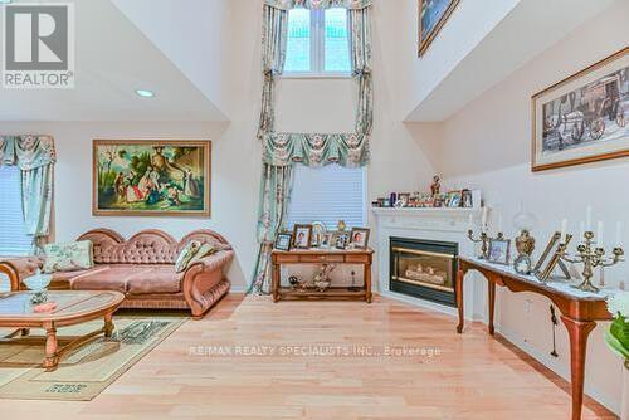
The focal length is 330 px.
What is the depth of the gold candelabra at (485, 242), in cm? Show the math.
Endpoints: (468, 238), (504, 238)
Real size ≈ 35.4 cm
Apparent size = 504 − 468 = 36 px
Depth = focal length × real size / apparent size = 330 × 35.4 / 36 = 324.5 cm
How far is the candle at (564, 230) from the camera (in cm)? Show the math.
Endpoints: (564, 218), (563, 240)
Real size ≈ 14.9 cm
Apparent size = √((564 − 563)² + (240 − 218)²) = 22 px
Depth = focal length × real size / apparent size = 330 × 14.9 / 22 = 223.5 cm
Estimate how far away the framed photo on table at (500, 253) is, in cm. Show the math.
Endpoints: (499, 239), (499, 263)
Real size ≈ 22.9 cm
Apparent size = 263 − 239 = 24 px
Depth = focal length × real size / apparent size = 330 × 22.9 / 24 = 314.9 cm
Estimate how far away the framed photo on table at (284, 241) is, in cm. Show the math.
Endpoints: (283, 230), (283, 250)
Real size ≈ 27.2 cm
Apparent size = 250 − 230 = 20 px
Depth = focal length × real size / apparent size = 330 × 27.2 / 20 = 448.8 cm
